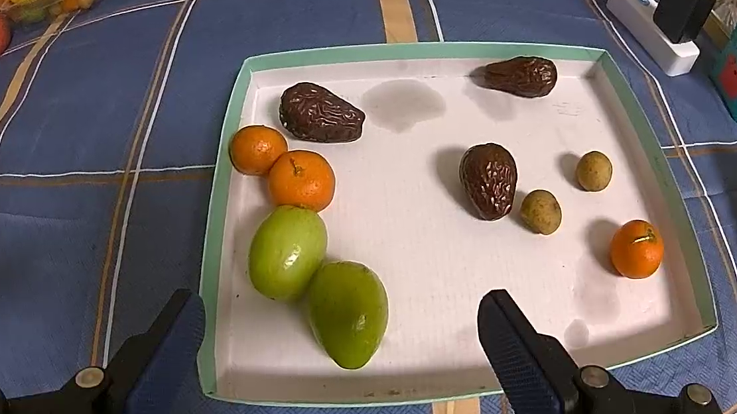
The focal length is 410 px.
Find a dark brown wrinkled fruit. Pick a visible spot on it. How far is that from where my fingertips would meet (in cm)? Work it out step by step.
Where the fingertips would meet: pixel (341, 297), depth ≈ 12.9 cm
Dark brown wrinkled fruit: pixel (312, 112), depth ≈ 25.1 cm
Forward = object depth - fingertip depth = 25.1 - 12.9 = 12.2 cm
Right of the fingertips ≈ -1.7 cm
Down from the fingertips ≈ -8.2 cm
Distance = sqrt(forward^2 + right^2 + down^2) = sqrt(12.2^2 + (-1.7)^2 + (-8.2)^2) = 14.8 cm
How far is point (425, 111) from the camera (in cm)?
27.8
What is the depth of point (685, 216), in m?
0.19
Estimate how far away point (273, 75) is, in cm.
29.5
